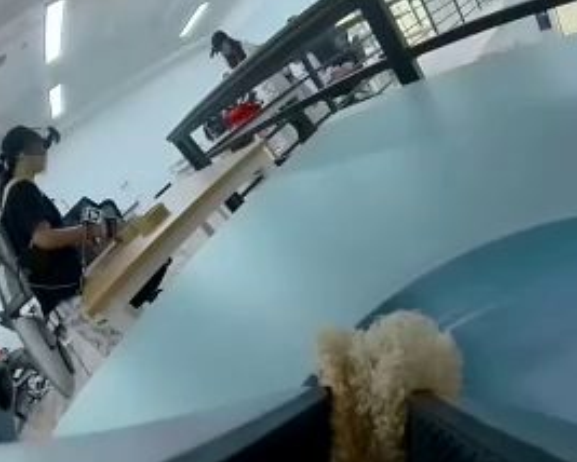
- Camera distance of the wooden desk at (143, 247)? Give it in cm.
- Estimated at 96.7 centimeters.
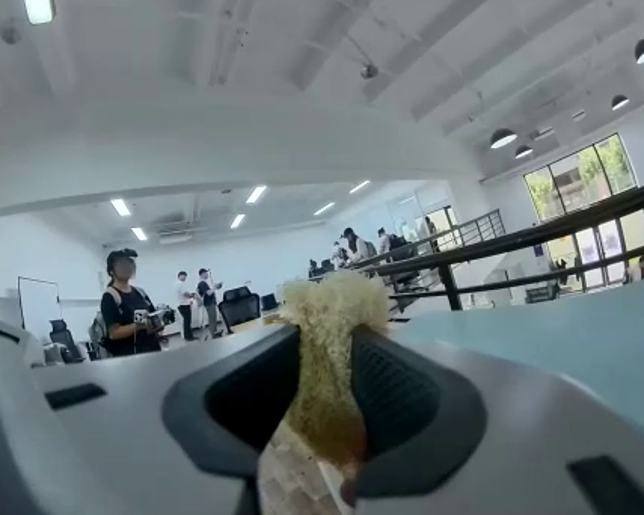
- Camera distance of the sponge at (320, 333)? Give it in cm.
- Estimated at 10.4 centimeters.
